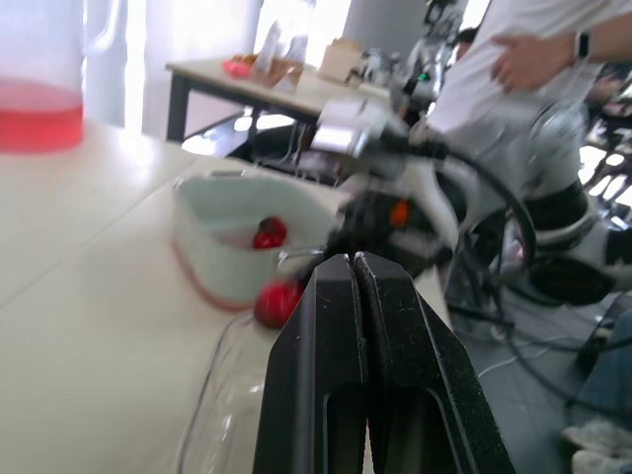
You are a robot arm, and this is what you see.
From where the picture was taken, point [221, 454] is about 239 millimetres away.
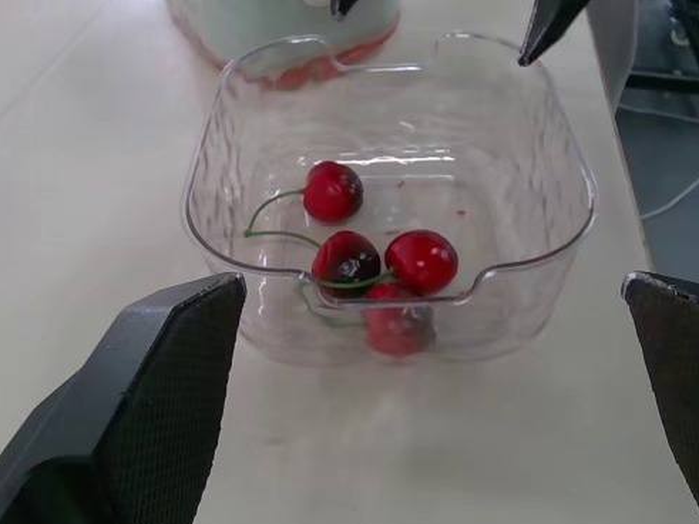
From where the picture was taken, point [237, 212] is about 293 millimetres away.
